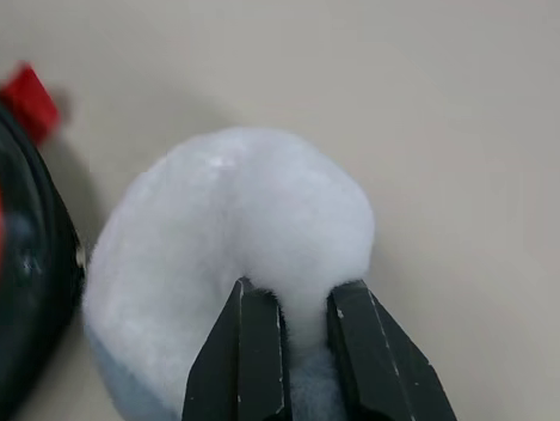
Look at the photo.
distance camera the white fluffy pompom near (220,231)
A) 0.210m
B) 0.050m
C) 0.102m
C
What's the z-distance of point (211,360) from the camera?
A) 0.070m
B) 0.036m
A
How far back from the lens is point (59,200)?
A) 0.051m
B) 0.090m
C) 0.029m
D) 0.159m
D
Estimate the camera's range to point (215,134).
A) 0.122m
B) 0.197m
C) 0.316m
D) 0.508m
A
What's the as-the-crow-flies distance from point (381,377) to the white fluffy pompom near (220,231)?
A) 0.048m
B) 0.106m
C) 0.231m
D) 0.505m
A
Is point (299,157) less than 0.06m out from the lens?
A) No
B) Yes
A
